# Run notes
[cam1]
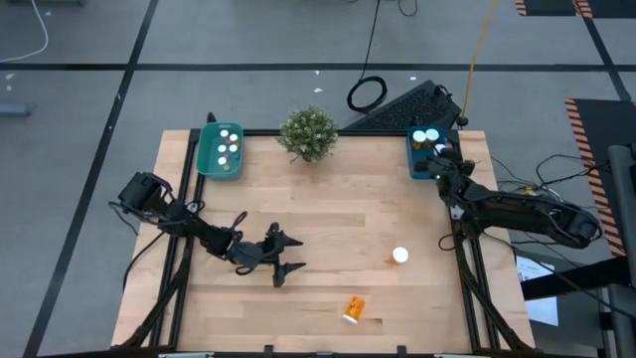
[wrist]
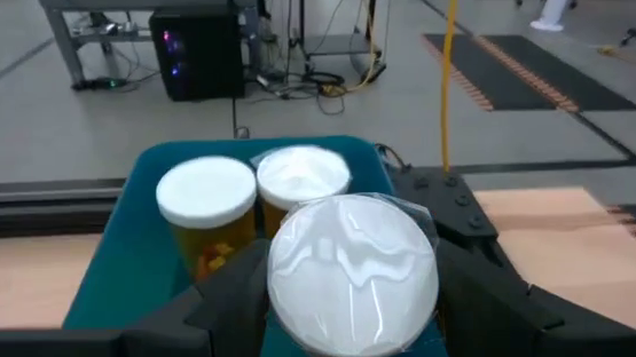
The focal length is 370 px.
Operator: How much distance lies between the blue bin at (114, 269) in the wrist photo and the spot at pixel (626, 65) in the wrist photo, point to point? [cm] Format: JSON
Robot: {"value_cm": 378.5}
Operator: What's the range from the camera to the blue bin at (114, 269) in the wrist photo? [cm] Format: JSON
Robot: {"value_cm": 14.9}
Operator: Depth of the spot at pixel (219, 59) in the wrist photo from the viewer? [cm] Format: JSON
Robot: {"value_cm": 218.1}
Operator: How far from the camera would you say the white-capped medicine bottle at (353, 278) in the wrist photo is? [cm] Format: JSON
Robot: {"value_cm": 9.0}
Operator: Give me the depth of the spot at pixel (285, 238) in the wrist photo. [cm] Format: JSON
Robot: {"value_cm": 9.7}
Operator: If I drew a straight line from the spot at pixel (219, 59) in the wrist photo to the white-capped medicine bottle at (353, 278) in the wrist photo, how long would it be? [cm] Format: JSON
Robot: {"value_cm": 229.0}
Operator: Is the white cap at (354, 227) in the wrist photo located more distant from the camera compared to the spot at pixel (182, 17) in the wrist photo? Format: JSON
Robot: {"value": false}
